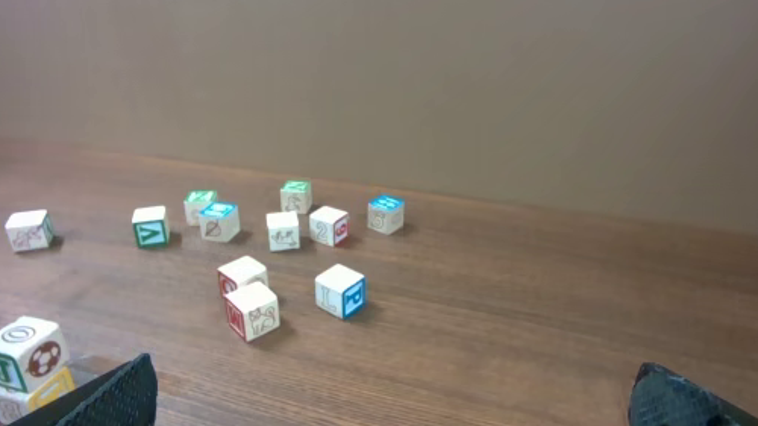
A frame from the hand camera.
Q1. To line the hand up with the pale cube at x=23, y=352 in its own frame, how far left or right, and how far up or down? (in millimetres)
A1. left by 212 / down by 120

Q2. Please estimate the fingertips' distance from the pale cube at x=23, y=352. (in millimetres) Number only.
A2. 284

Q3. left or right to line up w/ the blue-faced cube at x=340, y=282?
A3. left

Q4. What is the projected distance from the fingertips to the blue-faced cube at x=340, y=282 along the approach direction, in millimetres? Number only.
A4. 265

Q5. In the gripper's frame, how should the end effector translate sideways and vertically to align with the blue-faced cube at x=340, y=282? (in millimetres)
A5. left by 45 / down by 151

